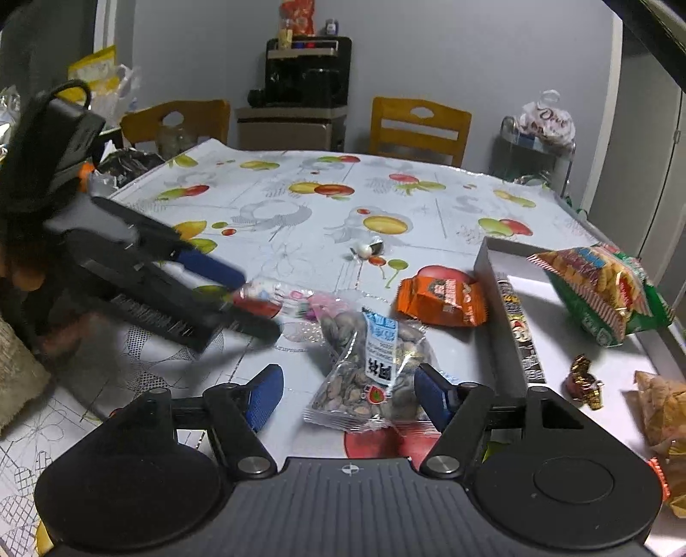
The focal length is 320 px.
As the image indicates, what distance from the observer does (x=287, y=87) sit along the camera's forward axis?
121.1cm

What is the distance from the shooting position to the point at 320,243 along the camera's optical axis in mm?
332

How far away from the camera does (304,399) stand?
178 millimetres

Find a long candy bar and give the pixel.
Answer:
(519,330)

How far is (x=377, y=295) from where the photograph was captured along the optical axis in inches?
10.41

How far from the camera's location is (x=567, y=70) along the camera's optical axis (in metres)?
0.972

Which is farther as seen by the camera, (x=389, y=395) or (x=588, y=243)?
(x=588, y=243)

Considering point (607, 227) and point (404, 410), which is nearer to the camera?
point (404, 410)

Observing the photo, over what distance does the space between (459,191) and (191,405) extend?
552 mm

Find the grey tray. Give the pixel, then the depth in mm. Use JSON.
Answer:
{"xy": [489, 274], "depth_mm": 244}

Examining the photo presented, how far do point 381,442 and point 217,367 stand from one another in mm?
112

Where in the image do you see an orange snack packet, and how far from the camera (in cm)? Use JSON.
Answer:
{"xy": [442, 300], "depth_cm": 22.5}

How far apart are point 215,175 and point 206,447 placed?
52.3cm

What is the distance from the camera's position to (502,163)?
130.6 centimetres

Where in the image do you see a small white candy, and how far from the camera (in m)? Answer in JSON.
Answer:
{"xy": [367, 249], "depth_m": 0.306}

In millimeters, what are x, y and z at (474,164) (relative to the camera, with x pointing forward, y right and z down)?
(1371, 593, -616)

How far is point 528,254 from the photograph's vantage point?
0.285 metres

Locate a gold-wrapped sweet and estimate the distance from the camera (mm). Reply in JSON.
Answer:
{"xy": [583, 381], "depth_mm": 169}

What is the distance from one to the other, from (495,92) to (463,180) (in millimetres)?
978

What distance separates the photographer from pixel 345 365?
14.6cm

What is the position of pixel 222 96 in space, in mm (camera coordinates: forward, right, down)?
(1350, -678, -1031)

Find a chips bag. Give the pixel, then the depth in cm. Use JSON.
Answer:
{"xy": [600, 291], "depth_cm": 18.6}

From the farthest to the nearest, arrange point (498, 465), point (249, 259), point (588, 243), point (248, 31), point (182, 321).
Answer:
point (248, 31), point (588, 243), point (249, 259), point (182, 321), point (498, 465)
